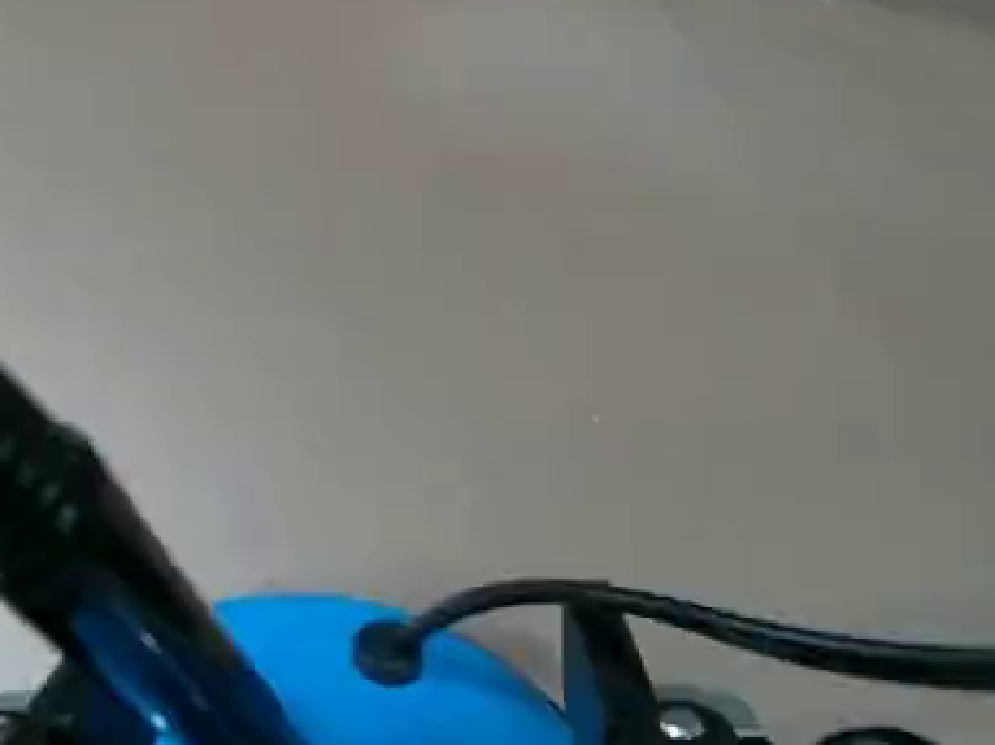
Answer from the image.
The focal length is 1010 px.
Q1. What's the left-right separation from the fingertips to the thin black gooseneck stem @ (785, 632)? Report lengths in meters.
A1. right: 0.075 m

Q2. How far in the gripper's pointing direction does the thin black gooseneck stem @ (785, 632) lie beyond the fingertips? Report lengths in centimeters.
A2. 2.8 cm

